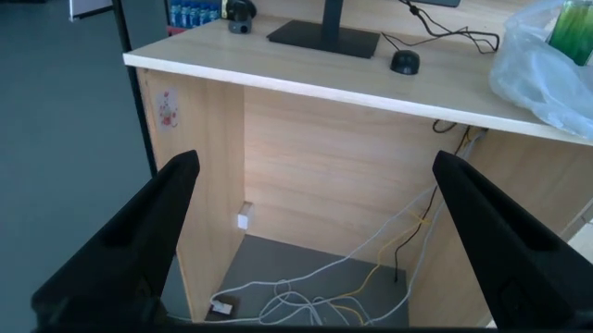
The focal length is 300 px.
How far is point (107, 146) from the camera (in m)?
1.736
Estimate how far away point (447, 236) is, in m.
0.923
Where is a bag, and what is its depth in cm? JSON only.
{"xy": [538, 79], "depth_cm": 40.4}
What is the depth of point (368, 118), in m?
0.926
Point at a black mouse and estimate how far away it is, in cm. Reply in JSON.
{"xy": [406, 58], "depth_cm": 53.8}
